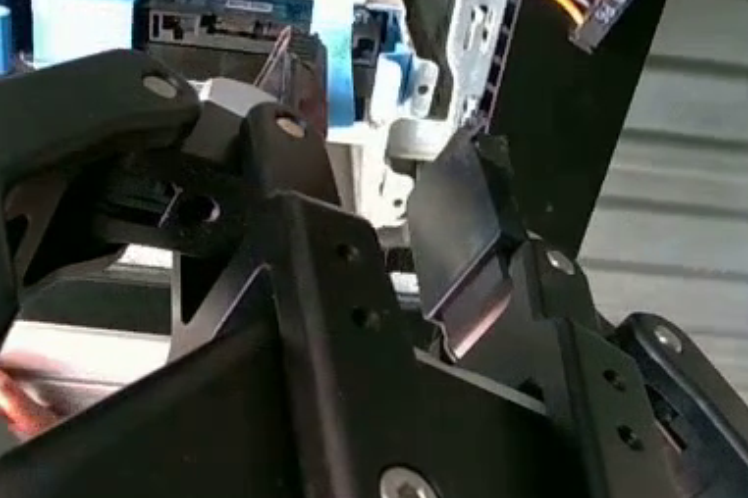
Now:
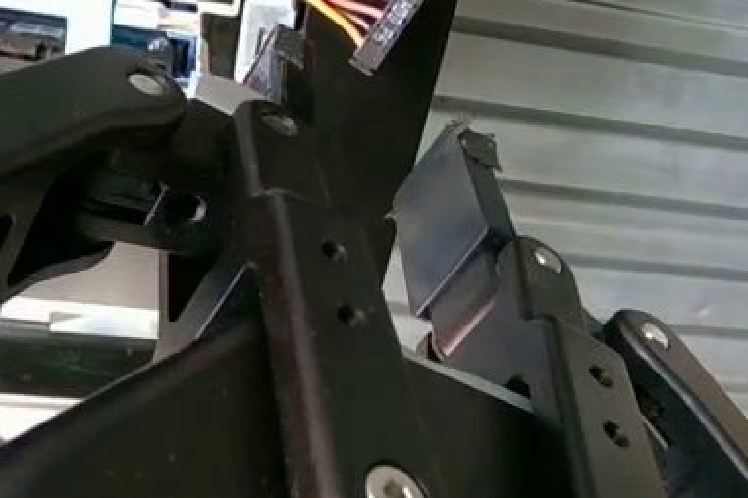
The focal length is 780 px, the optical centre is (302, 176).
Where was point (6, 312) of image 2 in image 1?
hidden
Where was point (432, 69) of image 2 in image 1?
[645, 41]
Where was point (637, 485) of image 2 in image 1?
on the gripper
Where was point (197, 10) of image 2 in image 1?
out of view
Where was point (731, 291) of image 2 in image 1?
out of view
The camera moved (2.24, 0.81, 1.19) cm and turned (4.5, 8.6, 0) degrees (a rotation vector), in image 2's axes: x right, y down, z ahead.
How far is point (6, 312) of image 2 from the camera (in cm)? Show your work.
Match in image 1: hidden, so can't triangulate
Depth by eye: about 20.7 cm
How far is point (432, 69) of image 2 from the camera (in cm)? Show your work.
Match in image 1: (645, 41)
Lens distortion: small
Corrected for the turn = (645, 41) rotated by (-4.5, -8.6, 0) degrees = (510, 109)
Disparity in x = 510 - 432 = 78 px
Pixels from centre = 510 - 302 = 208 px
Depth = (focal length * move right - pixels from centre * move ahead) / disparity = (780 * 2.24 - 208 * 1.19) / 78 = (1747.2 - 247.52) / 78 = 1499.68 / 78 = 19.2 cm
